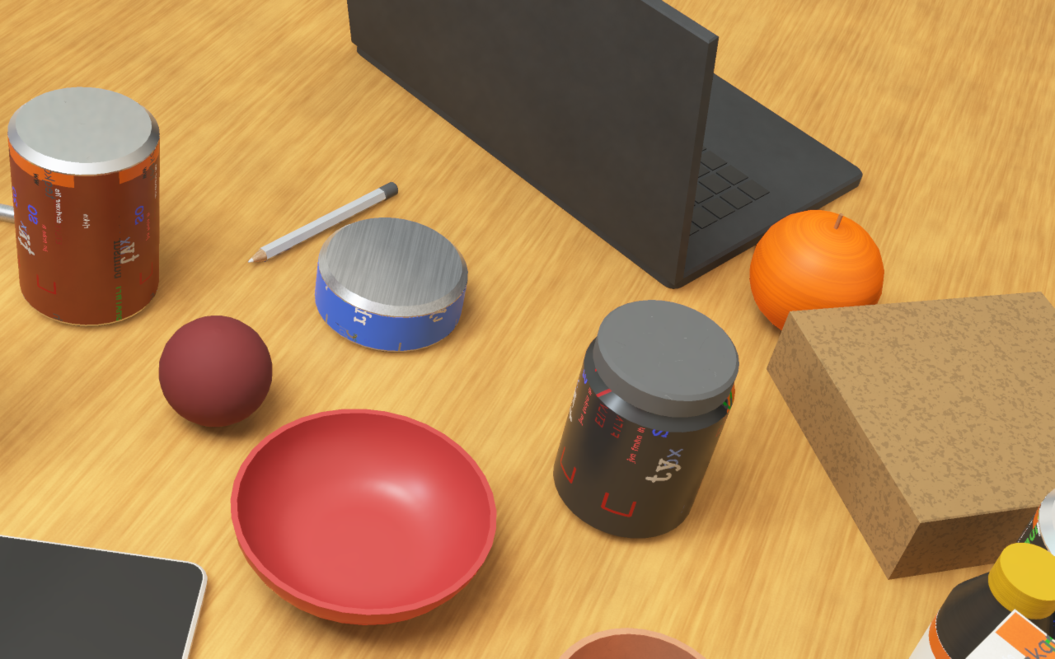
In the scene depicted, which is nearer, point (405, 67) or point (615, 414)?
point (615, 414)

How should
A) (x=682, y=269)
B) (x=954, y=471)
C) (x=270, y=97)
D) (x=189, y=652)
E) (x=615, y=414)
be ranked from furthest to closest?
(x=270, y=97), (x=682, y=269), (x=954, y=471), (x=615, y=414), (x=189, y=652)

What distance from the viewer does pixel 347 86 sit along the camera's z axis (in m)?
0.981

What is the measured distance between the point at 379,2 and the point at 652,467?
421 millimetres

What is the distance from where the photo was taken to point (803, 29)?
45.68 inches

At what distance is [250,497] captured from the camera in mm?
673

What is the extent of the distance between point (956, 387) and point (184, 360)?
417 millimetres

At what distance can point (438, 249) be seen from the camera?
0.814 metres

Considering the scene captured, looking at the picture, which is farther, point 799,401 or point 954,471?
point 799,401

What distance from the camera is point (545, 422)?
2.547ft

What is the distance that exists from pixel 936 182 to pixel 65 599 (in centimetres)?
67.8

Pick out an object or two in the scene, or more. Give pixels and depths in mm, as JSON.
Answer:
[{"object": "jar", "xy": [645, 418], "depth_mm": 665}, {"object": "can", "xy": [390, 284], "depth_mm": 784}]

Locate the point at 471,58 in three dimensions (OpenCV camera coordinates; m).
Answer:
(-0.035, -0.173, 0.900)

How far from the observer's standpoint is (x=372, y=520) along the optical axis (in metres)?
0.699

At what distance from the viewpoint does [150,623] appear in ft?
2.063

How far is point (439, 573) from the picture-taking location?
677 millimetres

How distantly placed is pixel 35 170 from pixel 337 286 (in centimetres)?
16.9

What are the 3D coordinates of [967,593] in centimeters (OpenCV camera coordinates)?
(19.0, 11.4, 61.1)
